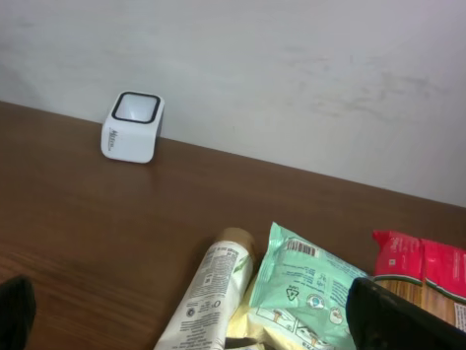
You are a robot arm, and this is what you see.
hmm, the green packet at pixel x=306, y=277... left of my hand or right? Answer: Right.
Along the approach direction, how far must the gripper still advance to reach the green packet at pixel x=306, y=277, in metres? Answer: About 0.125 m.
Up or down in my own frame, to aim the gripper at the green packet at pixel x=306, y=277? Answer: Down.
